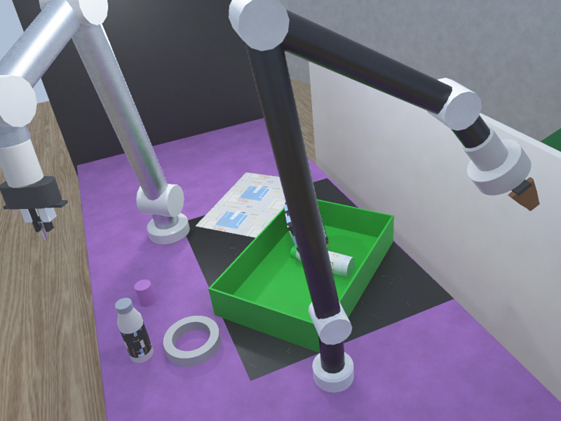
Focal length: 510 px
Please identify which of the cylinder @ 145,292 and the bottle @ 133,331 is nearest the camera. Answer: bottle
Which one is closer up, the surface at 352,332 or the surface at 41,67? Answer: surface at 41,67
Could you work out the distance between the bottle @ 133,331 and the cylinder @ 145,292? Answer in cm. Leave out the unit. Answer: 16.2
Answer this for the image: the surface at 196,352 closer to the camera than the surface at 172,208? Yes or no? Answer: yes
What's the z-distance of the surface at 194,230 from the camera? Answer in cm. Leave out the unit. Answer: 134.5
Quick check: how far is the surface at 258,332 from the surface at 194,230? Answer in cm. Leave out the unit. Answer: 41.8
